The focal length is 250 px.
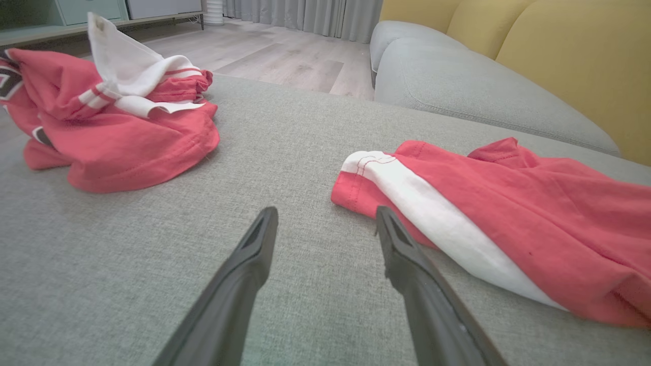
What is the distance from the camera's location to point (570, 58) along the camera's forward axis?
83.3 cm

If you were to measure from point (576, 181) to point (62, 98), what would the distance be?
36.4cm

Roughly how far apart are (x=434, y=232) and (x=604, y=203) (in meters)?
0.125

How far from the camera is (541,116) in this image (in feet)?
1.834

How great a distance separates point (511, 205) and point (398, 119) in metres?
0.202

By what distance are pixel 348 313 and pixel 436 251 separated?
0.243 feet

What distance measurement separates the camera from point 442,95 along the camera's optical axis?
1.894 feet

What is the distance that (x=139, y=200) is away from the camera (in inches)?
6.60

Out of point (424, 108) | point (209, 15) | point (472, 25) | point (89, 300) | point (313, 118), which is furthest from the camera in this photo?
point (209, 15)

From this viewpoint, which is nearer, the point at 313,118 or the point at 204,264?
the point at 204,264

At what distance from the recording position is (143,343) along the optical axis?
11.2 centimetres

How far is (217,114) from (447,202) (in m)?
0.248

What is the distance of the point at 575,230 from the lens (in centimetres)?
14.9

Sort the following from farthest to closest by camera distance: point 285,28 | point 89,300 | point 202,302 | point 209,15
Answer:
point 285,28
point 209,15
point 89,300
point 202,302

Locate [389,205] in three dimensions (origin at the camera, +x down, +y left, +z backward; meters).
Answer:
(0.008, -0.044, -0.173)

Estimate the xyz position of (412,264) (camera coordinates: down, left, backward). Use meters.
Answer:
(0.021, -0.026, -0.074)

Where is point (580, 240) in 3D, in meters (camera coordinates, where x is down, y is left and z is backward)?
(0.029, -0.155, -0.146)

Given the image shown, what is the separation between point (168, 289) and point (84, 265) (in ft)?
0.171

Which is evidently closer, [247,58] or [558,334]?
[558,334]

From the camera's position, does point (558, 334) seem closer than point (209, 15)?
Yes

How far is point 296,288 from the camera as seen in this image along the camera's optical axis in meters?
0.137

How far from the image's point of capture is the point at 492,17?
143.1cm

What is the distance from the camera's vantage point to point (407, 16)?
91.50 inches
